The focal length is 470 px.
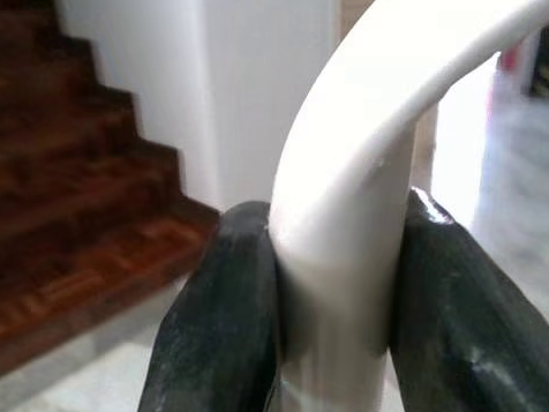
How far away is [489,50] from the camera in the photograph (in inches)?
2.49

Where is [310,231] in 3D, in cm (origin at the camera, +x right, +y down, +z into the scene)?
(0.5, 0.4, 6.7)

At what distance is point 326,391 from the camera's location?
0.087 metres

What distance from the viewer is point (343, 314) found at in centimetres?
7.5

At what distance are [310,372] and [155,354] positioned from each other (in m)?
0.033

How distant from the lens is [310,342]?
80mm

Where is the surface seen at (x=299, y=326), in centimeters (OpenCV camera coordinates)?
(0.4, 2.0, 7.8)

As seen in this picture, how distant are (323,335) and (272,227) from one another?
0.021 m

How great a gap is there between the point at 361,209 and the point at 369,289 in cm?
1.5

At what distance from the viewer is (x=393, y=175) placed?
0.207 ft

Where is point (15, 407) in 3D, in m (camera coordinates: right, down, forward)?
(-0.560, 0.437, 0.978)

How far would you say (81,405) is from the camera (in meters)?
0.977

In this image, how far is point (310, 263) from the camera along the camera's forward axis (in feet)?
0.229

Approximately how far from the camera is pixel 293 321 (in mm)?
78

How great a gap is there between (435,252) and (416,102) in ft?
0.074

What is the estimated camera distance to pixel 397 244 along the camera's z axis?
7.1 cm
